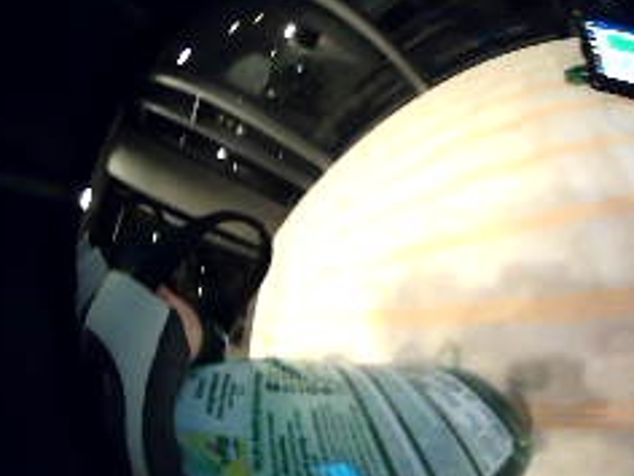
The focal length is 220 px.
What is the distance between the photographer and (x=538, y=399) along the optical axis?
0.053 metres

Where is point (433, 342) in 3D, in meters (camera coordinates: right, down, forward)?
(0.086, 0.083, 0.141)

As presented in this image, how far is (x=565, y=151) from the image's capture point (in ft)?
0.279

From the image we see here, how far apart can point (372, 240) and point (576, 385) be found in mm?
264

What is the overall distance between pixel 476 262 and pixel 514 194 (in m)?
0.066

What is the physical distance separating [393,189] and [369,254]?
3.80 inches

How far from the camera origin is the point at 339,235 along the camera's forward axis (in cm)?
37.8

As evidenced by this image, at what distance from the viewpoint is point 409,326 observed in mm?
170

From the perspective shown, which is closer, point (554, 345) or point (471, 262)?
point (554, 345)

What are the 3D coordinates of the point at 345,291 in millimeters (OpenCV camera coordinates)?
(36, 70, 288)

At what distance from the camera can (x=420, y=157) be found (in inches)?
10.43

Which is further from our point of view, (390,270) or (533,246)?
(390,270)

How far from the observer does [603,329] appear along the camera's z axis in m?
0.033

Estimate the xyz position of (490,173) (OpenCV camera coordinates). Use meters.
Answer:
(0.147, -0.067, 0.151)

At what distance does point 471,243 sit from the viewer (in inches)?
5.70

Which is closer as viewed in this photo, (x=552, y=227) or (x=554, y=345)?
(x=554, y=345)

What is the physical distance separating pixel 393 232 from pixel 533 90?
9.66 inches

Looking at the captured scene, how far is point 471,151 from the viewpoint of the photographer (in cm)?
18.3

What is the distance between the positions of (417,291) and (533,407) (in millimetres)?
136

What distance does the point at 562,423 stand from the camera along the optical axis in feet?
0.102

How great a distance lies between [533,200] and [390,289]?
159mm
